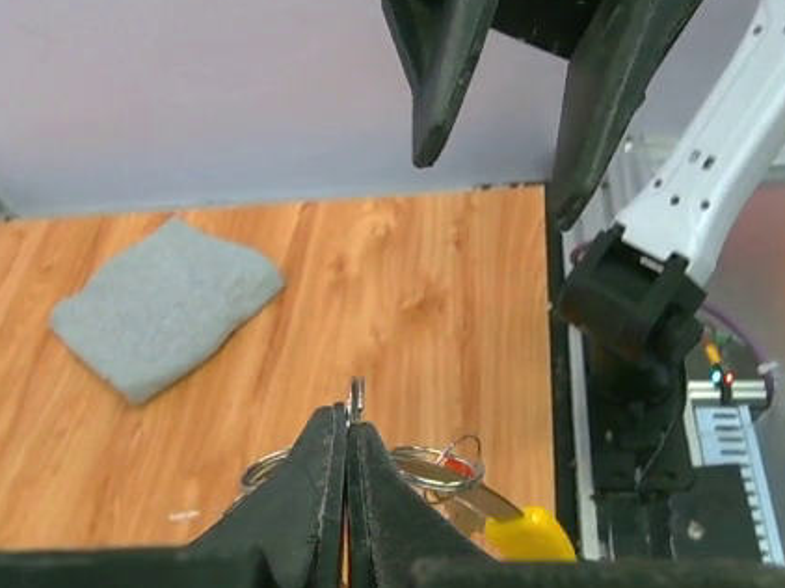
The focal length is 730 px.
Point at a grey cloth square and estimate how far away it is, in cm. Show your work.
Position in the image: (160, 307)
Edge pixels: (92, 366), (232, 244)
Span in the image = √((232 − 92)² + (366 − 244)²) = 186 px
Real span ≈ 18.6 cm
Depth = focal length × real span / span in the image = 730 × 18.6 / 186 = 73.0 cm
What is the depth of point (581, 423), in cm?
57.5
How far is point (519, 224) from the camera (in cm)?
72.4
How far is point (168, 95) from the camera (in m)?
0.798
